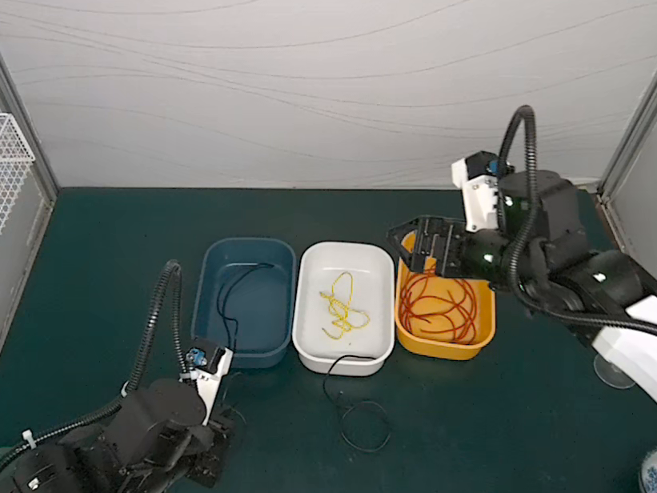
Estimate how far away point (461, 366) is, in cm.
99.8
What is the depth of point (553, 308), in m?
0.53
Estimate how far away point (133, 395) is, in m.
0.50
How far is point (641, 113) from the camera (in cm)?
111.4
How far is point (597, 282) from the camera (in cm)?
52.4
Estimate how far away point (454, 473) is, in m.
0.86
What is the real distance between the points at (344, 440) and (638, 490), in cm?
41.5
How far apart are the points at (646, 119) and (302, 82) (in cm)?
65.8
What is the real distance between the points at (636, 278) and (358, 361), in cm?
46.8
